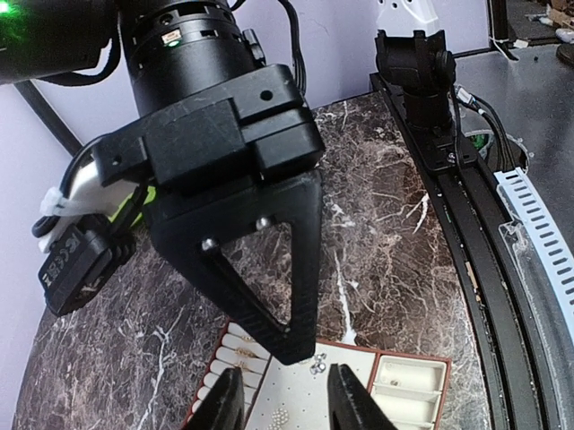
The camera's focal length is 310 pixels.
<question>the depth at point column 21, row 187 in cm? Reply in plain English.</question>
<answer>Point column 21, row 187 is at a depth of 52 cm.</answer>
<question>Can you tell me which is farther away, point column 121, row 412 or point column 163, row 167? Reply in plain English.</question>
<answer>Of the pair point column 121, row 412 and point column 163, row 167, the one farther out is point column 121, row 412.</answer>
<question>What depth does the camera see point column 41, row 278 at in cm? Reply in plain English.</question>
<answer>Relative to the camera, point column 41, row 278 sits at a depth of 11 cm.</answer>
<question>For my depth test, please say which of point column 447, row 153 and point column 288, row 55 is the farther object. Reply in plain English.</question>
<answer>Given point column 447, row 153 and point column 288, row 55, the farther one from the lens is point column 288, row 55.</answer>
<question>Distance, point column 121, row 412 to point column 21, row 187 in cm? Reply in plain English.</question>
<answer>A string stretched from point column 121, row 412 to point column 21, row 187 would measure 54 cm.</answer>
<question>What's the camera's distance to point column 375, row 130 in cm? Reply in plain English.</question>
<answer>The depth of point column 375, row 130 is 43 cm.</answer>
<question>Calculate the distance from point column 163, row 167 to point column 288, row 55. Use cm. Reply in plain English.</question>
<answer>The estimated distance from point column 288, row 55 to point column 163, row 167 is 54 cm.</answer>
